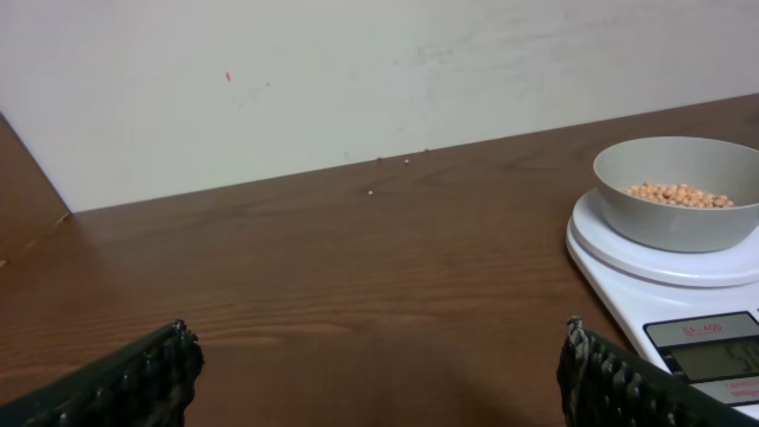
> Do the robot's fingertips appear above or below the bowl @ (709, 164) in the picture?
In the picture, the robot's fingertips are below the bowl @ (709, 164).
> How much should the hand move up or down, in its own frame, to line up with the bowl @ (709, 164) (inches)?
The up/down move of the end effector in its own frame that lines it up with the bowl @ (709, 164) is 1.2 inches down.
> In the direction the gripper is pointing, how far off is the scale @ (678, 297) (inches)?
5.5 inches ahead.
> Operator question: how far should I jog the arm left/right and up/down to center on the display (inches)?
Move 7.6 inches to the right and 4.1 inches down to align with the display.
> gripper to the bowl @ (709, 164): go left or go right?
Right, that's it.
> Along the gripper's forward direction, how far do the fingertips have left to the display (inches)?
3.7 inches in the pointing direction.
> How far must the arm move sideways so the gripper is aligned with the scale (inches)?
8.0 inches to the right, approximately.
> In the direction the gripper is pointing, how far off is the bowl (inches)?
About 9.1 inches, forward only.
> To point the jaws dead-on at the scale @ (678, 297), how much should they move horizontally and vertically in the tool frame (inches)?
In the tool frame, pointing the fingers straight at the scale @ (678, 297) calls for a shift of 8.0 inches to the right and 3.7 inches down.
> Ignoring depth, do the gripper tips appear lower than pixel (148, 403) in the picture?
No.
